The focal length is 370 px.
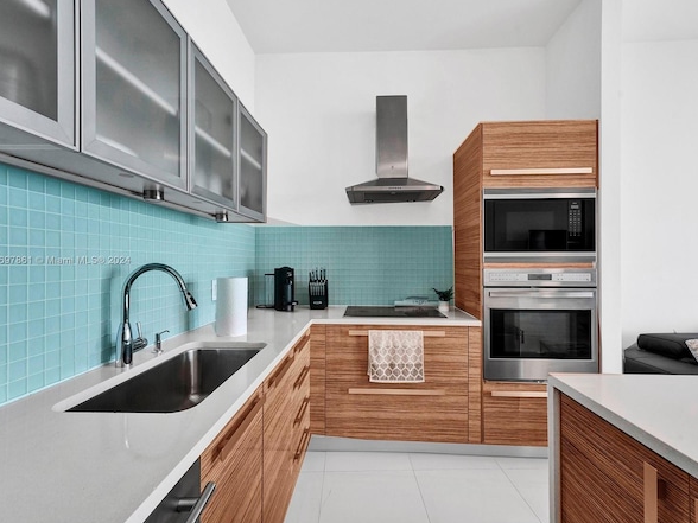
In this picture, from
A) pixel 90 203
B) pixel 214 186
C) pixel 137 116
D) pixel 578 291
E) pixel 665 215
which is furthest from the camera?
pixel 665 215

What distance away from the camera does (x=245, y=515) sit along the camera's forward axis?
108 cm

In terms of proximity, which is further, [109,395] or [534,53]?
[534,53]

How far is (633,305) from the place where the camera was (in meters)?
2.88

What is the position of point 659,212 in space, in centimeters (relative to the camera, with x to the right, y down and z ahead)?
(244, -38, 285)

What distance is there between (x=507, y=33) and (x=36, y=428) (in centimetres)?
340

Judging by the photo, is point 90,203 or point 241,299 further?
point 241,299

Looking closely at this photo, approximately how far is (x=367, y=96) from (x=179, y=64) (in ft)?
6.66

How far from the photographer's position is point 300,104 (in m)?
3.06

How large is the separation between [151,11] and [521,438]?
2.75 metres

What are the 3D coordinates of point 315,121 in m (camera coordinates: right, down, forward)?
(-0.28, -1.15, 3.06)

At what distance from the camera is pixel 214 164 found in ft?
5.12

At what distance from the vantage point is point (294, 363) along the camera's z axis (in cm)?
186

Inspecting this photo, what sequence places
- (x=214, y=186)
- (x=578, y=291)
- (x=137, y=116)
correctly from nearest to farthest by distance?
1. (x=137, y=116)
2. (x=214, y=186)
3. (x=578, y=291)

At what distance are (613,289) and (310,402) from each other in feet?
6.60

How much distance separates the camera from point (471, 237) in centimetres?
250

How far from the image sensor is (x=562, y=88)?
2672 millimetres

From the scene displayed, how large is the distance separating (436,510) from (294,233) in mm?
2129

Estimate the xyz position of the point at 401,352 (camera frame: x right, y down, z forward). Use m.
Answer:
(0.34, 0.58, 2.35)

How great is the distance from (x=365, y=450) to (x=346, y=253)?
146 cm

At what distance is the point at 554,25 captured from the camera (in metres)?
2.65

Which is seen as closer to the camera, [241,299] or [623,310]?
[241,299]

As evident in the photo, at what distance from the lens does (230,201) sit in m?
1.74
